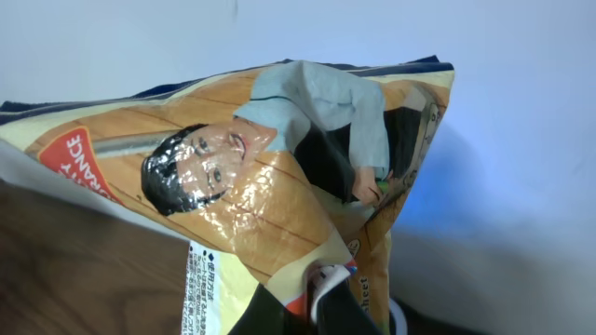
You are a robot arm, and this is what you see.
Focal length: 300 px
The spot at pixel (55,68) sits 15.9 in from the camera.
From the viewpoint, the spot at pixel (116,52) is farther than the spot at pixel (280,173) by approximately 11.4 in.
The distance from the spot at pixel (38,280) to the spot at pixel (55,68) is 11.5 in.
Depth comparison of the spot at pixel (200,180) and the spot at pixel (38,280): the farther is the spot at pixel (38,280).
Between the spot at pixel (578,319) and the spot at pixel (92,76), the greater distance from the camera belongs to the spot at pixel (92,76).
